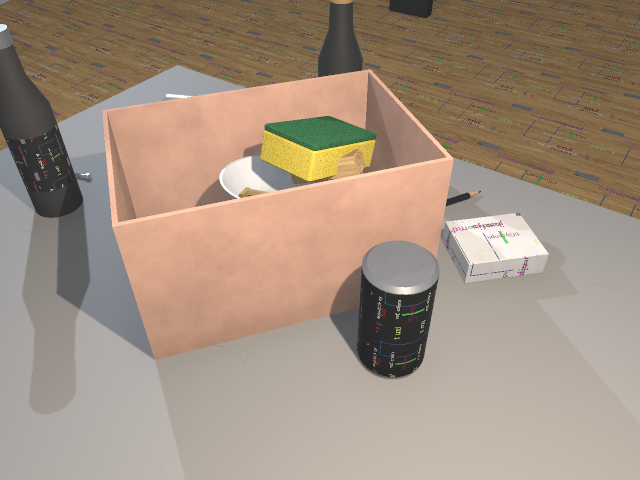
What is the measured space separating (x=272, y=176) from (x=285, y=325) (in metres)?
0.167

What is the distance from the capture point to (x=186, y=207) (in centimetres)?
69.3

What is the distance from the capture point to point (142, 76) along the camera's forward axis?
2717mm

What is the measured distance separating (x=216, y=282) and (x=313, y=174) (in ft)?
0.458

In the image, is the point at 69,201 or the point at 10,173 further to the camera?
the point at 10,173

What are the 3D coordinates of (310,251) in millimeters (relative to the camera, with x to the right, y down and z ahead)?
(-9, 11, 532)

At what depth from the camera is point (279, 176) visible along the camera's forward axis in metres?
0.637

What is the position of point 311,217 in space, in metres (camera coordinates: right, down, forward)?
(-0.008, -0.020, 0.506)

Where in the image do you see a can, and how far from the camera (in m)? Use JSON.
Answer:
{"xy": [396, 307], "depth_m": 0.472}

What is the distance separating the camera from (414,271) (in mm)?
475

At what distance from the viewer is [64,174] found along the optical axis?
704mm

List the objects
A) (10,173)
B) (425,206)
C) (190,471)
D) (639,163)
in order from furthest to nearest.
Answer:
(639,163)
(10,173)
(425,206)
(190,471)

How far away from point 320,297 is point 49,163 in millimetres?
373

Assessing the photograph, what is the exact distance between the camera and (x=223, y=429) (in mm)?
501

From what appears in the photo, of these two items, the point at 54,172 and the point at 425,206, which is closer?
the point at 425,206

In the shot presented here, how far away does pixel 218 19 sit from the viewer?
3.276 m

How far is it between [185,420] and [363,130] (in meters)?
0.345

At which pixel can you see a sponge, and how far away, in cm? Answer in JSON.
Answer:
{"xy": [314, 146], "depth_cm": 53.9}

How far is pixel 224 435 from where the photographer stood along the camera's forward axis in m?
0.496
